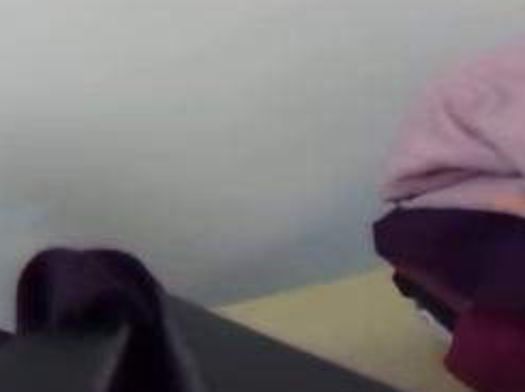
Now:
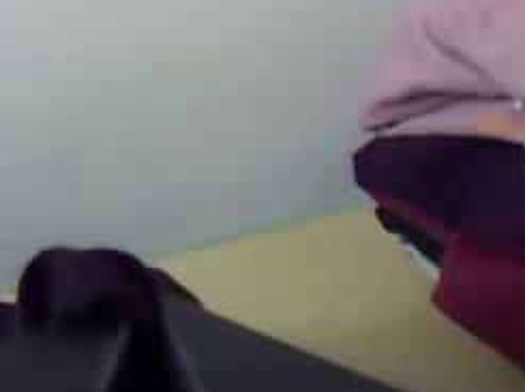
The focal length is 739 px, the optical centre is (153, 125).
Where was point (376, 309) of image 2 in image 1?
[391, 368]
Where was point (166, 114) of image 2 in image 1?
[192, 174]
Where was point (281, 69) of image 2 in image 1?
[305, 134]
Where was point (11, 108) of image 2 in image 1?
[42, 161]
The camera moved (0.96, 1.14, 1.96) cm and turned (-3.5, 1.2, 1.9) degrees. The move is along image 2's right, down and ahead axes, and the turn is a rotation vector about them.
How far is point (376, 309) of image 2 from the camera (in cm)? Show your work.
In image 1: (391, 368)
Lens distortion: too large to triangulate
Depth by eye: about 43.5 cm
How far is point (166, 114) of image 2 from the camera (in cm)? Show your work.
In image 1: (192, 174)
Lens distortion: small
Corrected for the turn = (192, 174) rotated by (3.5, -1.2, -1.9) degrees = (177, 128)
Disparity in y = 128 - 114 = 14 px
Pixels from centre = 128 - 125 = 3 px
Depth = (focal length * move down - pixels from centre * move ahead) / disparity = (739 * 1.14 - 3 * 1.96) / 14 = (842.46 - 5.88) / 14 = 836.58 / 14 = 59.8 cm
